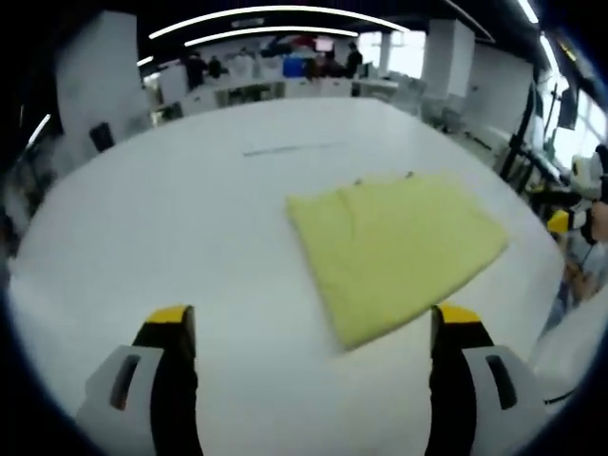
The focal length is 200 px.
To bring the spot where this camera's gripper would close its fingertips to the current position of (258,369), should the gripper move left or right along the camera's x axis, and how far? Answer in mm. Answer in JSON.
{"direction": "left", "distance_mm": 45}

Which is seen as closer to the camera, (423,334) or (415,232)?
(423,334)

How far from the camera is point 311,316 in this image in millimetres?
182

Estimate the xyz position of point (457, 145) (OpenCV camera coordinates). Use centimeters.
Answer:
(54.2, -28.6, 56.8)

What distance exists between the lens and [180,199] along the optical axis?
30.6 centimetres

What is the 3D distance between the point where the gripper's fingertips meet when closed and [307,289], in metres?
0.082

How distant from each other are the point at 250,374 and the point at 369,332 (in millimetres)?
119

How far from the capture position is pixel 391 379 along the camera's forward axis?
0.437ft

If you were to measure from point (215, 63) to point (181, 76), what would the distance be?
15.264 ft

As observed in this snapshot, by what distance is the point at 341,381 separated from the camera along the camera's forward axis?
0.447 ft

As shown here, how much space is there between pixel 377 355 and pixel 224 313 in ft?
0.515

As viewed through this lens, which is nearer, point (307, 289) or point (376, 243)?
point (307, 289)

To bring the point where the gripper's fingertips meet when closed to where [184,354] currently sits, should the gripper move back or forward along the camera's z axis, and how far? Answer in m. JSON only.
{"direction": "back", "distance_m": 0.064}

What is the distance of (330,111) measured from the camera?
68.8 centimetres

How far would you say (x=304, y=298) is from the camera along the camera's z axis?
0.196 meters

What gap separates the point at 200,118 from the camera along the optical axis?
705 millimetres

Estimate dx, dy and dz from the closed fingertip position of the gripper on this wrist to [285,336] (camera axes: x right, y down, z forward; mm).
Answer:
(-22, 56, 43)

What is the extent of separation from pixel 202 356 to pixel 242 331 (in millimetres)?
52

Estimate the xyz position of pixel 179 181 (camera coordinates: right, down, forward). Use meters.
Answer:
(-0.275, -0.084, 0.346)

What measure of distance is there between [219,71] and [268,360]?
6.791m

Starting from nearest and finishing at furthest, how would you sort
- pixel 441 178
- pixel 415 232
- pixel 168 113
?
pixel 415 232, pixel 441 178, pixel 168 113

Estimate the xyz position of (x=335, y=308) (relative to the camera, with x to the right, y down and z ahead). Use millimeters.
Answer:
(24, 85, 187)

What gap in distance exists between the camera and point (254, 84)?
1.797 meters

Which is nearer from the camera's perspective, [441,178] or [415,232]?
[415,232]

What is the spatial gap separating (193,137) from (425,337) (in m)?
0.738

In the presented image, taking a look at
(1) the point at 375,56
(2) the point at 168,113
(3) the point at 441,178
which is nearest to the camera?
(3) the point at 441,178

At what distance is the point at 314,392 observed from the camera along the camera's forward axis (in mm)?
129
